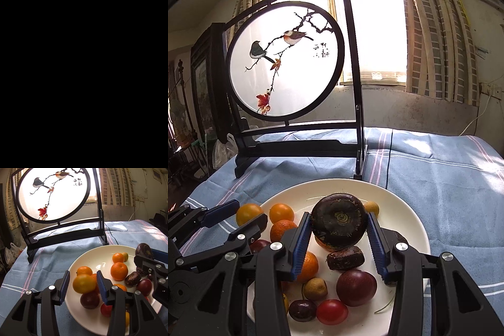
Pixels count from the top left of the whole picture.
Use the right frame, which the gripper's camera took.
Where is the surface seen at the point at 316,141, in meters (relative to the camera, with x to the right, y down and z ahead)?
(-0.045, -0.061, 0.359)

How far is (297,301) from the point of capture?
0.382ft

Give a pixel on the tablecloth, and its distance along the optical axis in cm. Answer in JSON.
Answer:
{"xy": [455, 196], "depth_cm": 23.8}

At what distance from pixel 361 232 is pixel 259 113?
357 mm

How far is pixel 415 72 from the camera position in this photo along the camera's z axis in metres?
0.628

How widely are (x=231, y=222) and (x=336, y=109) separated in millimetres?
928

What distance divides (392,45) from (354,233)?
3.387 ft

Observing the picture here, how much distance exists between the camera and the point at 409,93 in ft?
2.629

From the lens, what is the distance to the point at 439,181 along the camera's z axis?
281 millimetres

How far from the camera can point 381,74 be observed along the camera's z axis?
2.665 ft

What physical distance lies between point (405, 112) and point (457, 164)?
0.660m

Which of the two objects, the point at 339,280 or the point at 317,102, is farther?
the point at 317,102

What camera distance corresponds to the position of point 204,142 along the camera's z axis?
129.5 cm

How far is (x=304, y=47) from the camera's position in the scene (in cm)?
25.0

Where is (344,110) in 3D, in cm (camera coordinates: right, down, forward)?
(5.5, -37.4, 99.9)

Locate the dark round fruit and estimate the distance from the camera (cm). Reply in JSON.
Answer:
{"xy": [339, 222], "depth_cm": 10.7}

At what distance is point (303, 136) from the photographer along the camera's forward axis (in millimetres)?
537

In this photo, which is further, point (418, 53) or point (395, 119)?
point (395, 119)

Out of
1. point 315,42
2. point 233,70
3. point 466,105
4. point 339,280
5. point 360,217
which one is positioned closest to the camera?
point 360,217
